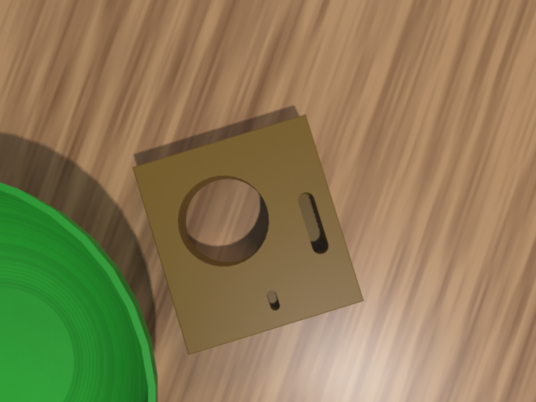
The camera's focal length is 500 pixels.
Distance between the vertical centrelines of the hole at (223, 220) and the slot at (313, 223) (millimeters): 45
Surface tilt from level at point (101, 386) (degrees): 35
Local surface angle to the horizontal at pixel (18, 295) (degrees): 0
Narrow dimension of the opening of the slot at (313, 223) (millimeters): 8
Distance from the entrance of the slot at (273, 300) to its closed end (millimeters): 7
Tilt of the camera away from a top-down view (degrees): 2
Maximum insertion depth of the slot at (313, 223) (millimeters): 15
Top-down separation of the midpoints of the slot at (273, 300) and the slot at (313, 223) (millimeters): 43
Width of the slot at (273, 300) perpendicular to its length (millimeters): 5
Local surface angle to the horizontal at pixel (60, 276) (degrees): 35
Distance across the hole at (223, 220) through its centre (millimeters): 45
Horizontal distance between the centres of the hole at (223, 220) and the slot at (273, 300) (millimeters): 47
